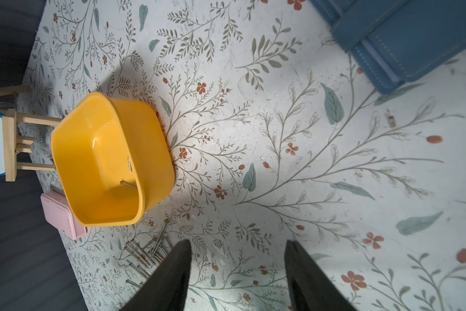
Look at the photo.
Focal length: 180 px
[request] Robot, how far up or down in your own frame do you need to shift to line up with the blue wallet @ column 402, row 32?
(A) up 9.9 centimetres (B) down 9.9 centimetres
[reply] (A) up 9.9 centimetres
[request] Which way is the blue wallet @ column 402, row 32 from the fingertips, left or right, and how far?
(A) left 10.5 centimetres (B) right 10.5 centimetres
[reply] (B) right 10.5 centimetres
[request] How far apart are the fingertips and the shallow yellow box @ column 108, row 141?
(A) 35.7 centimetres (B) 24.4 centimetres
[reply] (A) 35.7 centimetres
[request] Tell me how much farther the gripper must advance to line up with the blue wallet @ column 402, row 32.
(A) 51.8 centimetres (B) 27.1 centimetres (C) 14.1 centimetres (D) 7.4 centimetres
[reply] (D) 7.4 centimetres
